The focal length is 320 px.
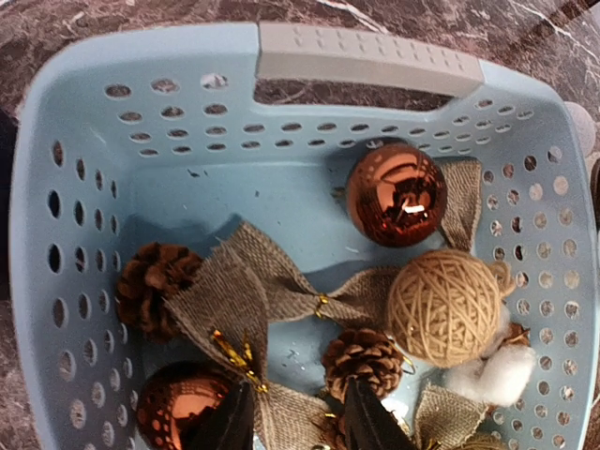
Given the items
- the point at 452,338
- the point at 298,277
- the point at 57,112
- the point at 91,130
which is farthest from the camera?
the point at 298,277

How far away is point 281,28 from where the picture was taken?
77 millimetres

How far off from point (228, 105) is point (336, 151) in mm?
65

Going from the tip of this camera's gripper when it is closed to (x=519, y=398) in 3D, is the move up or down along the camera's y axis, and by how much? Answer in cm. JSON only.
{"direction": "down", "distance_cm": 4.4}

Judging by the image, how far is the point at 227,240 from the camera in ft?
0.456

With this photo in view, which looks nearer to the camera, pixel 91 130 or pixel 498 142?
pixel 91 130

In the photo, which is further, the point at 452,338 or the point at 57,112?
the point at 452,338

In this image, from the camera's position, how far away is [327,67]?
85mm

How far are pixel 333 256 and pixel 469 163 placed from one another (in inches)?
3.71

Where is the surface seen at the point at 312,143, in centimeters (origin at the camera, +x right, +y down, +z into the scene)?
(0.9, -3.6, 13.9)

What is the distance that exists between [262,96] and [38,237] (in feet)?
0.430

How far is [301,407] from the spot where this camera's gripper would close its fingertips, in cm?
4.3

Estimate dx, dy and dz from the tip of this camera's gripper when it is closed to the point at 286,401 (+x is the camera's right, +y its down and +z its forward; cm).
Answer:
(-0.5, 2.1, 3.1)

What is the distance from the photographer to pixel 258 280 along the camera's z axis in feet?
0.430

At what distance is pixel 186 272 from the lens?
0.119m

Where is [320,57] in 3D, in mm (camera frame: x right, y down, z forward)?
(8, -47, 81)

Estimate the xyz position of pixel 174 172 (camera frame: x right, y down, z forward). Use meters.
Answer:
(-0.055, -0.025, 0.144)

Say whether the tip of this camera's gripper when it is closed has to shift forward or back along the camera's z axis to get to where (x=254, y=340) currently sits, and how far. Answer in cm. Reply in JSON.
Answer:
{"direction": "forward", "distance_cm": 2.8}

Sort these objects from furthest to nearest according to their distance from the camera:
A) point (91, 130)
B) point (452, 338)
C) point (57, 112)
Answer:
point (452, 338) → point (91, 130) → point (57, 112)

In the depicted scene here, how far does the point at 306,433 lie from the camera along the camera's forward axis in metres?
0.127

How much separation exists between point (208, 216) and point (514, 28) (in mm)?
341

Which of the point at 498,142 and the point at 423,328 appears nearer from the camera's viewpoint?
the point at 423,328

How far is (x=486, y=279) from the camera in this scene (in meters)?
0.117

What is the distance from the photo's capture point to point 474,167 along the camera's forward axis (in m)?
0.161

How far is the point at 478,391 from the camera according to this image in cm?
12.9

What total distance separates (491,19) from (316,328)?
12.37 inches

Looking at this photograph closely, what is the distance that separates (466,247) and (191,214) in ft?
0.475
